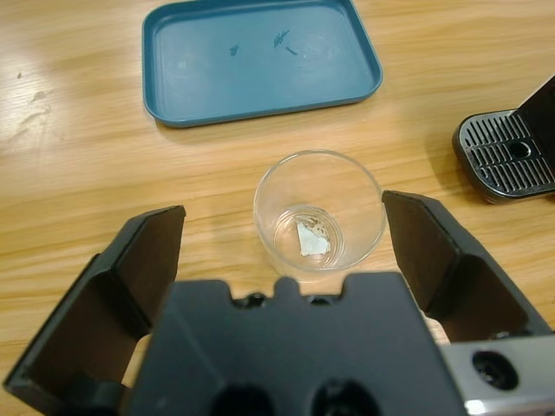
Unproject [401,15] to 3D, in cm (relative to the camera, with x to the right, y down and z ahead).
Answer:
(14.4, -25.6, 30.9)

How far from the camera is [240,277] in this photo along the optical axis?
0.206 m

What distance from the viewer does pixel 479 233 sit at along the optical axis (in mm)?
222

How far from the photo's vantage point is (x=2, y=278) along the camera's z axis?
201 millimetres

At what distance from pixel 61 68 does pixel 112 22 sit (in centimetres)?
8.2

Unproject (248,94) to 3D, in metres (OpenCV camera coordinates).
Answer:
(-0.036, -0.132, 0.262)

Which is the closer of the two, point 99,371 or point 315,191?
point 99,371

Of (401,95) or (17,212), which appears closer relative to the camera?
(17,212)

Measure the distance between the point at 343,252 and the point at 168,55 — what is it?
0.278 m

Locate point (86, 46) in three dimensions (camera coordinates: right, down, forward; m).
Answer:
(-0.222, -0.201, 0.282)

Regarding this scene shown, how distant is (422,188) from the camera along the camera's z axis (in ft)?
0.772

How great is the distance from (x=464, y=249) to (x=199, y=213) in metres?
0.196

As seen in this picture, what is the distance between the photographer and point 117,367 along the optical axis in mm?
75

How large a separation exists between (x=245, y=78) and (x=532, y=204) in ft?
0.988

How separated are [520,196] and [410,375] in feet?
0.799

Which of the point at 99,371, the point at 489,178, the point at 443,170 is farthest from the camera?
the point at 443,170

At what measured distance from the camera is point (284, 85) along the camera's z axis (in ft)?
0.874

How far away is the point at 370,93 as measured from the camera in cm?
25.7

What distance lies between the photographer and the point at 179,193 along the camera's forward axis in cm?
22.8

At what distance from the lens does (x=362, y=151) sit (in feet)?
0.810

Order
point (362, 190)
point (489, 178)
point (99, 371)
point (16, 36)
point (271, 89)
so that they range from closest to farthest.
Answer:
point (99, 371)
point (362, 190)
point (489, 178)
point (271, 89)
point (16, 36)

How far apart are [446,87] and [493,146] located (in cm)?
9.7

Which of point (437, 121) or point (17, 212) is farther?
point (437, 121)
